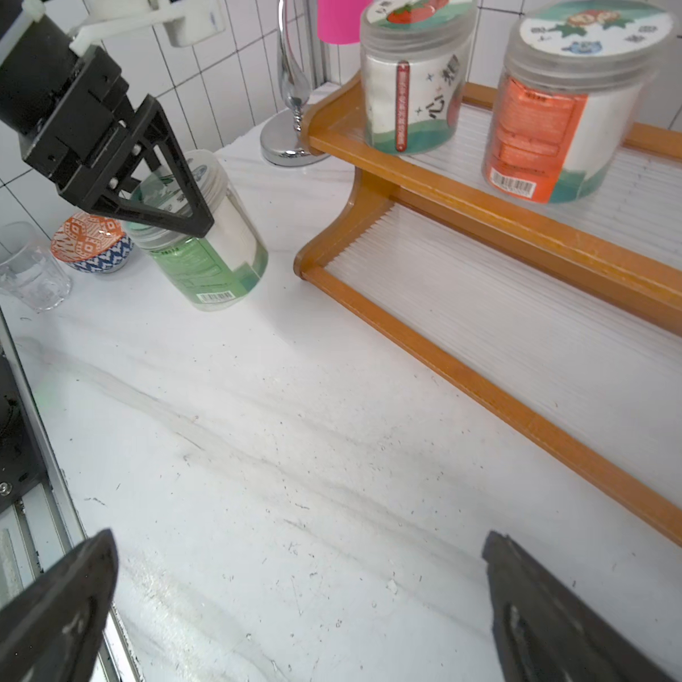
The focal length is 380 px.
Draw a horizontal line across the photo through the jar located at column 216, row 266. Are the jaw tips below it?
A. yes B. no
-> A.
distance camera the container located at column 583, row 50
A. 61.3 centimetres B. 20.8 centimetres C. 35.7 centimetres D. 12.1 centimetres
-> B.
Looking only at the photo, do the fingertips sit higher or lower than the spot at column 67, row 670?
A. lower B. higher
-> B.
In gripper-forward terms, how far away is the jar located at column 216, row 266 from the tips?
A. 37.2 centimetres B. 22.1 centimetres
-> B.
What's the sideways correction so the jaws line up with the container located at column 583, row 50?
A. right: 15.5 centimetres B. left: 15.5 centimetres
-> A.
